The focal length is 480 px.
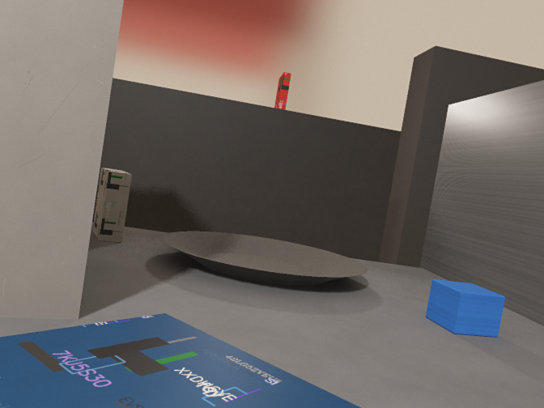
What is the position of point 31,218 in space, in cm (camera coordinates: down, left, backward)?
(0.9, 14.6, -29.8)

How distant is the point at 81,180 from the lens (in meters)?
0.306

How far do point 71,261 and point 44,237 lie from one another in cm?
2.2

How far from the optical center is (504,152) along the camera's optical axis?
0.626 meters

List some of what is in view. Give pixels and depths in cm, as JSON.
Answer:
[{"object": "block", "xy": [465, 308], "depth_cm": 42.0}, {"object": "box", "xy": [112, 205], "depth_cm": 59.3}, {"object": "plate", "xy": [263, 258], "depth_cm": 62.9}]

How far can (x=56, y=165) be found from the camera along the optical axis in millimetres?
300

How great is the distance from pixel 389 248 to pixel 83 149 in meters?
1.382

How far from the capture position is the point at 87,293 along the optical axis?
0.374 meters

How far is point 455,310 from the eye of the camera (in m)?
0.422

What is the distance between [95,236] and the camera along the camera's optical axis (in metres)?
0.617

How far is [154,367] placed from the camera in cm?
22.6

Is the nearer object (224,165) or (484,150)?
(484,150)

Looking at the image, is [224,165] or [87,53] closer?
[87,53]

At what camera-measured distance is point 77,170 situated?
30.5cm

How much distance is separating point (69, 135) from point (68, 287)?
0.096 metres

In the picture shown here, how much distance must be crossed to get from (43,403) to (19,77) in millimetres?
193

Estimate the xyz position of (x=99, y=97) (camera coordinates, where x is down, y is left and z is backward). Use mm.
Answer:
(-67, 107, -305)
